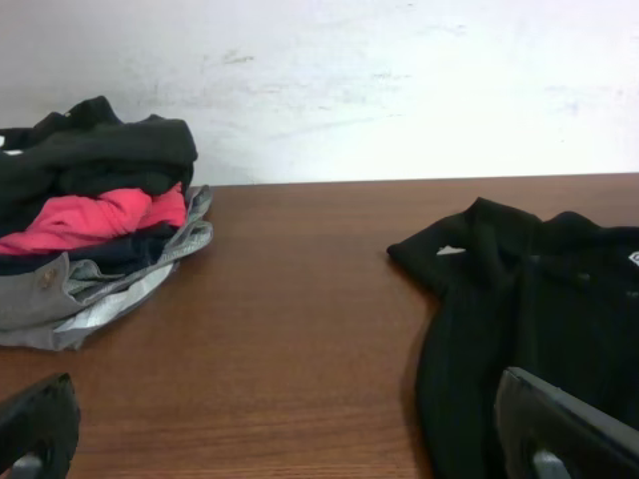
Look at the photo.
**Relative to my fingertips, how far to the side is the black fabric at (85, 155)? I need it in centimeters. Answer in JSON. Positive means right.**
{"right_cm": -17.6}

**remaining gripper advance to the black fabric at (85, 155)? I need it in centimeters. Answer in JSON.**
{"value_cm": 29.4}

